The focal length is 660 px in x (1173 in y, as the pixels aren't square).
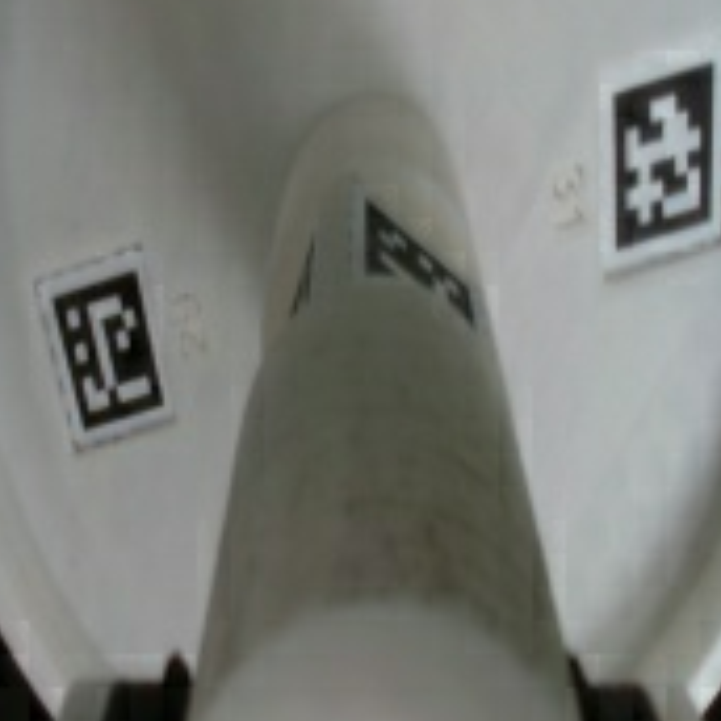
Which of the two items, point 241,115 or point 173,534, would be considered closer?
point 241,115

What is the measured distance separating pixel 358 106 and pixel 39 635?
10.5 centimetres

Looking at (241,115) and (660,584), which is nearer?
(241,115)

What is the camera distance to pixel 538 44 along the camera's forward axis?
0.138 m

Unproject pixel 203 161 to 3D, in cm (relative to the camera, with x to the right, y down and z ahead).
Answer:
(-3.4, -2.4, 14.3)

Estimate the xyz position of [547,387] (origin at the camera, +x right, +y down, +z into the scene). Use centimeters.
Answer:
(4.4, 0.4, 15.8)

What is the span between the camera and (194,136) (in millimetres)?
142

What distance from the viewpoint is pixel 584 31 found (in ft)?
0.451

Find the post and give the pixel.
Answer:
[375,421]

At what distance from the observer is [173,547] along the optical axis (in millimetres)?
167

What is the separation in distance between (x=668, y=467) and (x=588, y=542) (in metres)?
0.021

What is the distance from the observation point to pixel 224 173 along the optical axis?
144 millimetres

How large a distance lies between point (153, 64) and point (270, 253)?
0.108 ft

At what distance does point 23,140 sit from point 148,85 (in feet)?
0.094

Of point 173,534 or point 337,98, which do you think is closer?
point 337,98

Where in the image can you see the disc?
[31, 127]

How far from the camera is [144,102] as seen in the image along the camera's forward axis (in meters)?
0.140

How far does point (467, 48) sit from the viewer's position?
0.138m

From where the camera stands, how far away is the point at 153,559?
16.8cm
